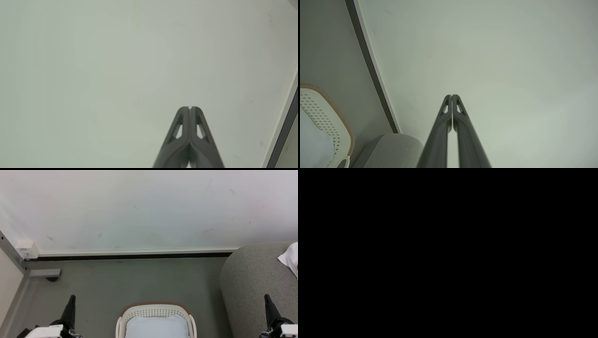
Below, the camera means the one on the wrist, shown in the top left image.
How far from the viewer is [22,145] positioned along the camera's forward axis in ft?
2.805

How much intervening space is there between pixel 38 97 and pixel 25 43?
0.608ft

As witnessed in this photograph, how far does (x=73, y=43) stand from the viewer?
0.663 metres

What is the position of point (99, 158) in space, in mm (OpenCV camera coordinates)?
(-205, 312, 857)

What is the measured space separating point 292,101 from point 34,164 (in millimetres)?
1069

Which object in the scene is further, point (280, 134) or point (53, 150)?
point (53, 150)

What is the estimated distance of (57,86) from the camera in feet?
2.392

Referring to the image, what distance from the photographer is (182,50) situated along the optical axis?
0.629 metres

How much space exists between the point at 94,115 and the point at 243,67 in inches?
21.92

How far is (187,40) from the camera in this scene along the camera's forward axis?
612mm

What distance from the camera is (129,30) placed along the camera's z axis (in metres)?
0.626

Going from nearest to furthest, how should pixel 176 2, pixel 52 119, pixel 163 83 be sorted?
pixel 176 2 < pixel 163 83 < pixel 52 119

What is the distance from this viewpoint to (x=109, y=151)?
0.835m

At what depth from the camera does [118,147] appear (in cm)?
82.3

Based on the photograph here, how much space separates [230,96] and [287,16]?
1.030 ft

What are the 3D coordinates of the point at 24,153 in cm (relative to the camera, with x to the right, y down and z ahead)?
(-49.4, 27.9, 87.1)

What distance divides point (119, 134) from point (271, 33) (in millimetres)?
653

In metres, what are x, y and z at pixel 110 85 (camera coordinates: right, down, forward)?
(-0.125, 0.006, 0.709)

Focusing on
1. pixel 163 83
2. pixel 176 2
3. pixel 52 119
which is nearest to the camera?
pixel 176 2

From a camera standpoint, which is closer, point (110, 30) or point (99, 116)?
point (110, 30)

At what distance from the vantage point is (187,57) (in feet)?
2.089

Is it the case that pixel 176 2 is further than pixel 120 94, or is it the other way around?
pixel 120 94

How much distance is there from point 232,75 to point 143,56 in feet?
0.992
